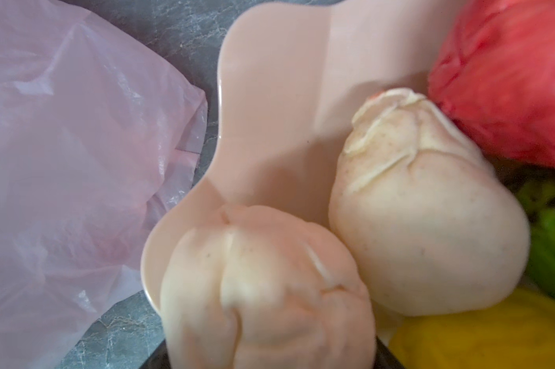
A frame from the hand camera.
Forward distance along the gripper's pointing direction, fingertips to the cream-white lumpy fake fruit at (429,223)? 0.8 cm
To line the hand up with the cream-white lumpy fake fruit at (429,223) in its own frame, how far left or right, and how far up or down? right 5.2 cm, up 4.4 cm
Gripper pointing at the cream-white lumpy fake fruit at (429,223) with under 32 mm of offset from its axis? no
